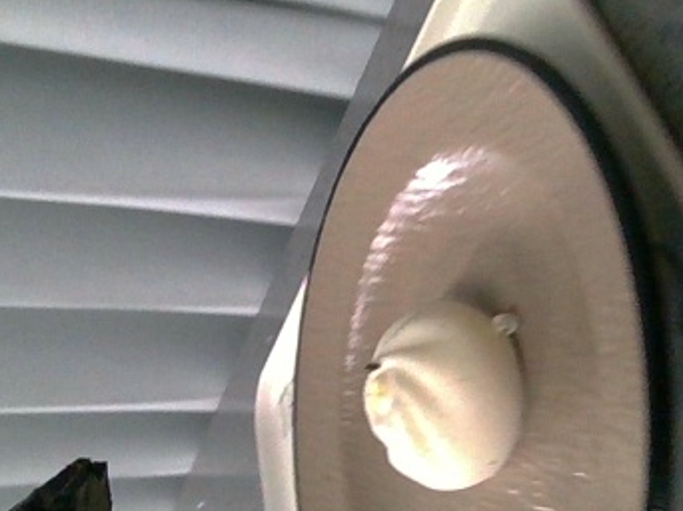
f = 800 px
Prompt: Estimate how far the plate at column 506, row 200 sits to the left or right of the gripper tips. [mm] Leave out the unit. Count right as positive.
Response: 38

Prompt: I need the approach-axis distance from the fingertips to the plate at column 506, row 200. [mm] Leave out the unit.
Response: 141

